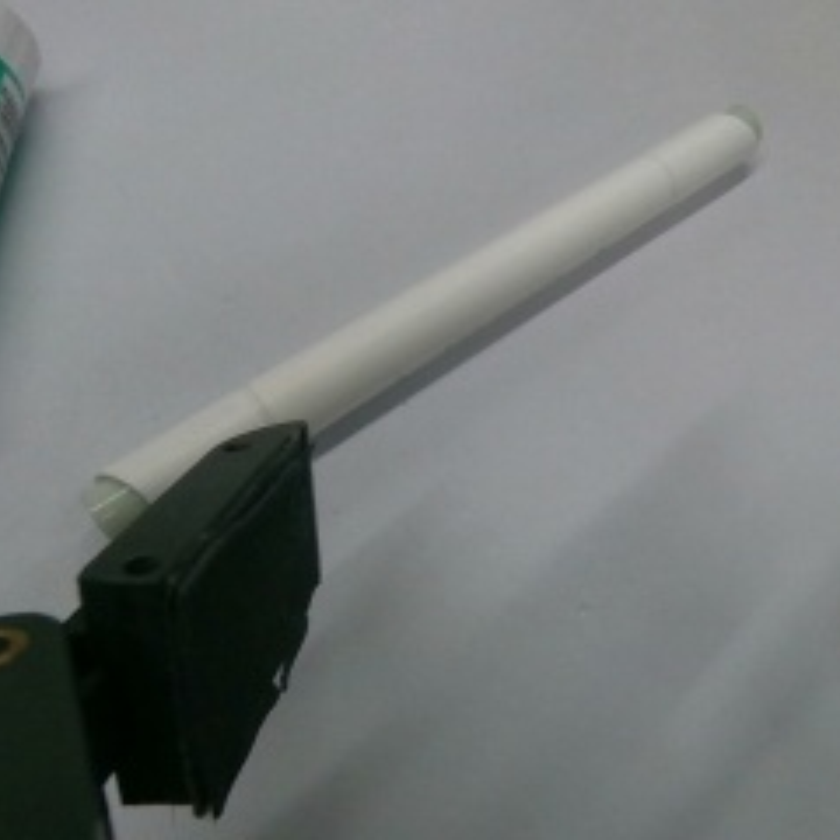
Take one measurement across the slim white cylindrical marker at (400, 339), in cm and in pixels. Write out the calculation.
True size ~ 14.5 cm
Edge pixels: (97, 516), (759, 130)
Size in the image = sqrt((759 - 97)**2 + (516 - 130)**2) = 766 px
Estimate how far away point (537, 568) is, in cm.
12.2
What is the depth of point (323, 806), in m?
0.104
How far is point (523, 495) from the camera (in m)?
0.128
